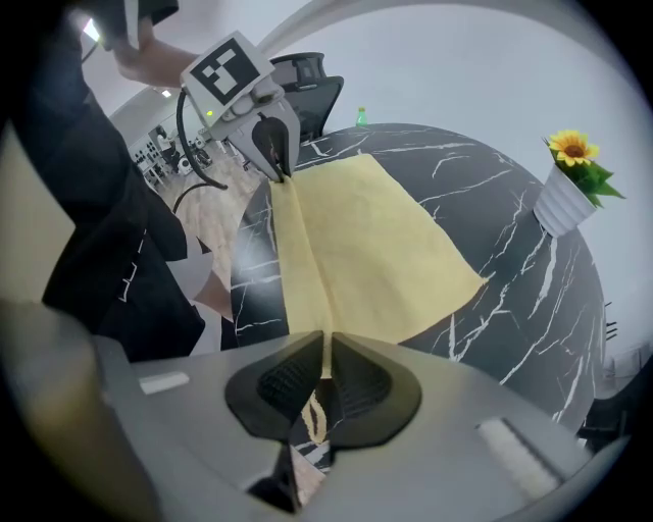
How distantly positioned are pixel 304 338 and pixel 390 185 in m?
0.22

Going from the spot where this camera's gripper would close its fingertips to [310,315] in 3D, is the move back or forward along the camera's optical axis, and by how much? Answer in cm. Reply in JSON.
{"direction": "forward", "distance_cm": 2.5}

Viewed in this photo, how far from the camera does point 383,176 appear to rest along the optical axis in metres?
0.21

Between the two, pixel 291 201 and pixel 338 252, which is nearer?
pixel 338 252

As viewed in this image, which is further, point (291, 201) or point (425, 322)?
point (291, 201)

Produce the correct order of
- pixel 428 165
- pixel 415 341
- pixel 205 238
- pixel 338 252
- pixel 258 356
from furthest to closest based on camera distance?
pixel 205 238
pixel 428 165
pixel 338 252
pixel 415 341
pixel 258 356

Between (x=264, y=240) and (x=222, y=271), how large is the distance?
115.9 centimetres

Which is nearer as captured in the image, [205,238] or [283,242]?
[283,242]

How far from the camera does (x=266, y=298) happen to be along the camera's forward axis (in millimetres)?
133

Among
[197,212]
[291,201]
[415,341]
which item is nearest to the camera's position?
[415,341]

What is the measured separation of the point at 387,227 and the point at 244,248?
0.17 metres

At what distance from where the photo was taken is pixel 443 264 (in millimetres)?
128

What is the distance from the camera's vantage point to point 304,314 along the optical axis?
0.13 metres

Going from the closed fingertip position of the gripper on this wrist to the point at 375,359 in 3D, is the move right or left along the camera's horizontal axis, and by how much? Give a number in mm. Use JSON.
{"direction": "right", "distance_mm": 29}

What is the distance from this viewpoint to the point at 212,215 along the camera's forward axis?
1480 millimetres

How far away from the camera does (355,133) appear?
13.41 inches

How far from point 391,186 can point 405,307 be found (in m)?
0.17

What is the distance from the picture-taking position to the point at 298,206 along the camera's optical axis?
0.19m

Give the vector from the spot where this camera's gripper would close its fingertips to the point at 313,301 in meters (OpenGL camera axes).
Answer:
(-0.008, 0.014, -0.025)

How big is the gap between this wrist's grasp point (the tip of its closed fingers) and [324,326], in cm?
2.1

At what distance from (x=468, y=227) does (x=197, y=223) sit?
2.21 metres

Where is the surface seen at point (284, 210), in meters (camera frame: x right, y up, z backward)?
(-0.060, 0.061, -0.190)

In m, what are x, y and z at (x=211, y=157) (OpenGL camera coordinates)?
(-3.030, 2.549, -2.931)

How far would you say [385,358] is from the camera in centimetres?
6.5

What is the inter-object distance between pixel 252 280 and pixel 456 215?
0.819ft

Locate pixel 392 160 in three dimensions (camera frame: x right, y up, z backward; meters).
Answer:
(0.112, 0.175, -0.240)

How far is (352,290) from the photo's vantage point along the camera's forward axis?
0.13 m
